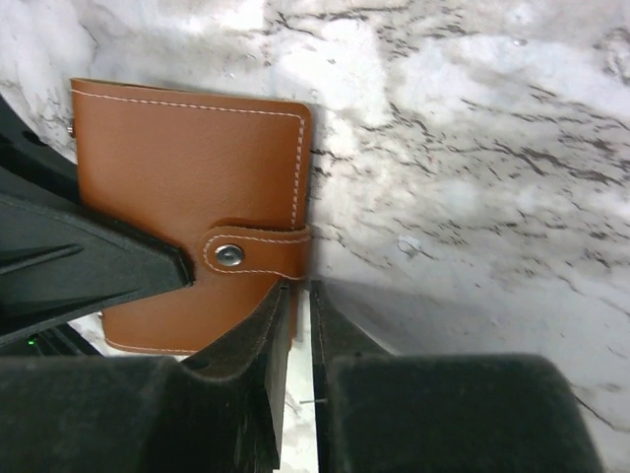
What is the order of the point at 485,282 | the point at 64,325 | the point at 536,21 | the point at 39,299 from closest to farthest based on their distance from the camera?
the point at 536,21
the point at 485,282
the point at 39,299
the point at 64,325

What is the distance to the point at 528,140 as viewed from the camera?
0.308ft

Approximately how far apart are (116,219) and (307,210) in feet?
0.221

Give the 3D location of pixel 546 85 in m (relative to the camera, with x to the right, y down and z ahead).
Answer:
(0.053, -0.036, 0.088)

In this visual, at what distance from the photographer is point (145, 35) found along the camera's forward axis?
16.2 centimetres

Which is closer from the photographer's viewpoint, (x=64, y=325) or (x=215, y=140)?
(x=215, y=140)

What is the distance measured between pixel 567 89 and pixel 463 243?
0.151 feet

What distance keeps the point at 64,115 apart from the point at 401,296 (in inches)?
8.80

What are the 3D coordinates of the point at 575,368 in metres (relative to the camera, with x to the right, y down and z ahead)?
(0.071, 0.036, 0.105)

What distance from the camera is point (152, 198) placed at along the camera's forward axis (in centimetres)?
13.1

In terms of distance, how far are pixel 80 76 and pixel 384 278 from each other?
0.630 ft

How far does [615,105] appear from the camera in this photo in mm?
82

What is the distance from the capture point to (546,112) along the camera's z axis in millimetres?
90

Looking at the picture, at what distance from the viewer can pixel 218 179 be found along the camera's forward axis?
0.128m

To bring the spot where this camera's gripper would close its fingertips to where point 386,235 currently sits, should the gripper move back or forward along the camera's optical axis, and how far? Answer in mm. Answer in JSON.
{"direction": "back", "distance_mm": 23}

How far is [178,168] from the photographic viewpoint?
0.417 feet

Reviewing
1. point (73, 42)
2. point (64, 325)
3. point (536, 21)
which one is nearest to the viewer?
point (536, 21)

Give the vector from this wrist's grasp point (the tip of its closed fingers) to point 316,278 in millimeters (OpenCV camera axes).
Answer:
(5, -4, 2)

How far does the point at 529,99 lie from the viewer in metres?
0.091

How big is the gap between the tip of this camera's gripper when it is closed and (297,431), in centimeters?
9.0

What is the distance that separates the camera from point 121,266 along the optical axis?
0.134 meters

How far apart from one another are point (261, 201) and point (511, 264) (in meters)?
0.079

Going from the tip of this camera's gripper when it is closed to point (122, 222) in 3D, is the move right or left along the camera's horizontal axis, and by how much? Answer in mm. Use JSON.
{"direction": "left", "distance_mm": 63}

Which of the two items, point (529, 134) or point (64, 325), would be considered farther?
point (64, 325)

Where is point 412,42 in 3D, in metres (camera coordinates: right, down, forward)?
(0.025, -0.052, 0.102)

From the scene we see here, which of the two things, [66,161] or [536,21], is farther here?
[66,161]

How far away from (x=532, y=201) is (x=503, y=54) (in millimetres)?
37
